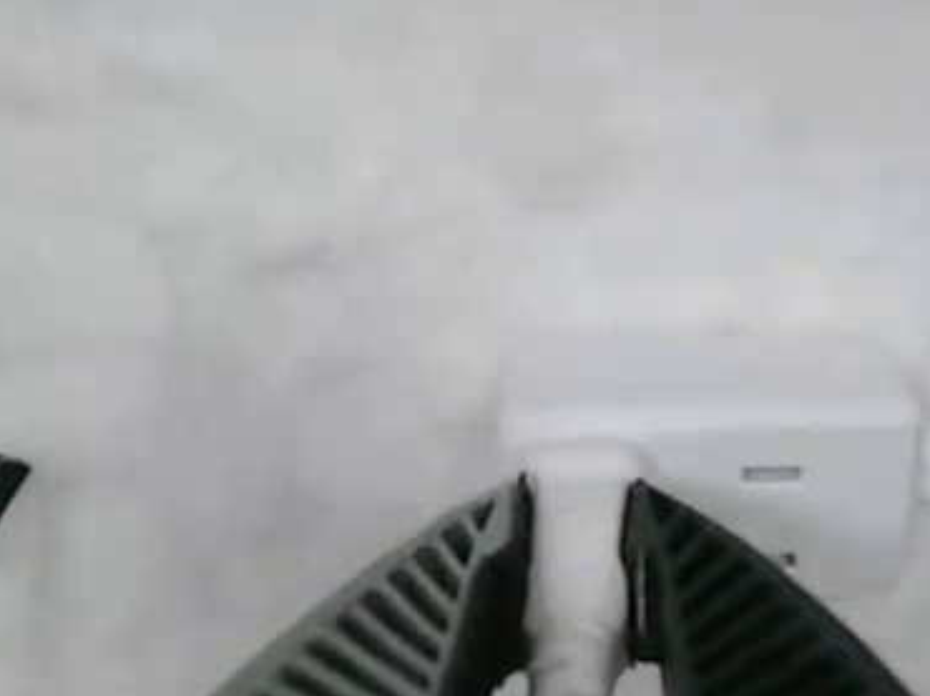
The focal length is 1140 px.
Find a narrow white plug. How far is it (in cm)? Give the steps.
Pixel: (576, 619)
Opposite edges: (527, 630), (625, 631)
Size in the image = sqrt((625 - 527)**2 + (631 - 630)**2) = 98 px
Actual size ~ 1.0 cm
Depth = focal length * actual size / size in the image = 1140 * 1.0 / 98 = 11.6 cm
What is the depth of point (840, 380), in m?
0.148
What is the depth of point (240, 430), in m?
0.149
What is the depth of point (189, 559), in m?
0.157
